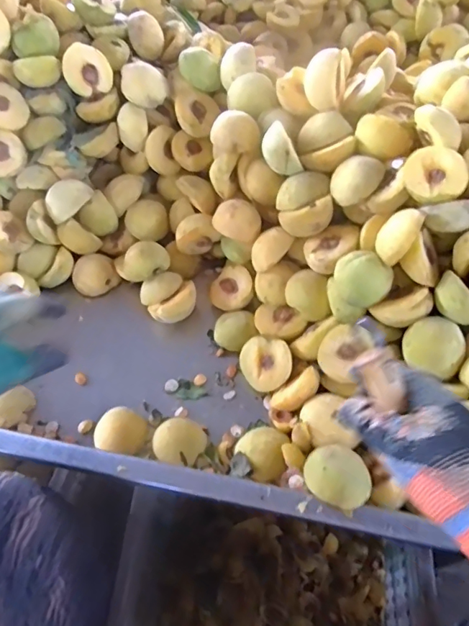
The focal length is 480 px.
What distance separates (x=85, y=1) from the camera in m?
0.64

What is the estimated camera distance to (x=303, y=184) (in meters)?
0.56

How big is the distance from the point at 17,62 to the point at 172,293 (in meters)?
0.35

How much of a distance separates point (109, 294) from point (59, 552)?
324 mm

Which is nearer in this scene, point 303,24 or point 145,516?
point 145,516

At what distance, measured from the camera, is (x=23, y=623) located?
1.210 ft

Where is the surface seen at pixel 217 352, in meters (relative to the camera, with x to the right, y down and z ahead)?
(-0.020, 0.048, 0.584)

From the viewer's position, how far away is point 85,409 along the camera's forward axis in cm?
55.6

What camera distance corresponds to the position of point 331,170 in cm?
54.8

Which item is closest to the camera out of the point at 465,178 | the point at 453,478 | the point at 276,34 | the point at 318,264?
the point at 453,478

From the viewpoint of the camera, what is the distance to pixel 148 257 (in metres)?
0.60

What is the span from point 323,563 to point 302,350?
35.6 centimetres

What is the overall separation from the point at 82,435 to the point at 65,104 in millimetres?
434

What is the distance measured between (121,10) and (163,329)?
0.47 meters

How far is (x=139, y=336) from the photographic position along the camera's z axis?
612 millimetres

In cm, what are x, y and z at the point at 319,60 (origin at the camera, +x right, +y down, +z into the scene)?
(9.8, -29.0, 55.4)

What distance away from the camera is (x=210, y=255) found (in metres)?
0.66

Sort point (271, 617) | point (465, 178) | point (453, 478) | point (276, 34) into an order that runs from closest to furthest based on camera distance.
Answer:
1. point (453, 478)
2. point (465, 178)
3. point (271, 617)
4. point (276, 34)

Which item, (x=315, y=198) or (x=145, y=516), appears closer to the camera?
(x=315, y=198)

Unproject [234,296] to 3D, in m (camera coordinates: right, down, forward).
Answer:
(0.000, -0.020, 0.600)

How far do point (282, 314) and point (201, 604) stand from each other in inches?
17.23

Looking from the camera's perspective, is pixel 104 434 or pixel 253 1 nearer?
pixel 104 434

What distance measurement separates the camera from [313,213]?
53.3 cm
